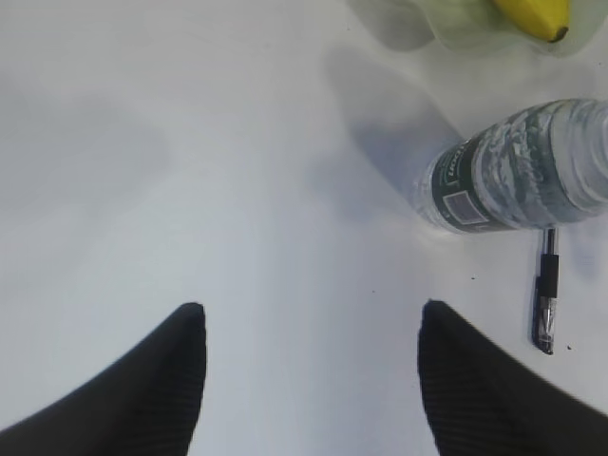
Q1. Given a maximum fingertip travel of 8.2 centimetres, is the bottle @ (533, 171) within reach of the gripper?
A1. no

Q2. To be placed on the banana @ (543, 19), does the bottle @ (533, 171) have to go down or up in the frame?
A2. up

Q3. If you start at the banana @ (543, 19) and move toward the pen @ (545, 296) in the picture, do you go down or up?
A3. down

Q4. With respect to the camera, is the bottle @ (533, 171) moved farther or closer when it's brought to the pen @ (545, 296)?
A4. farther

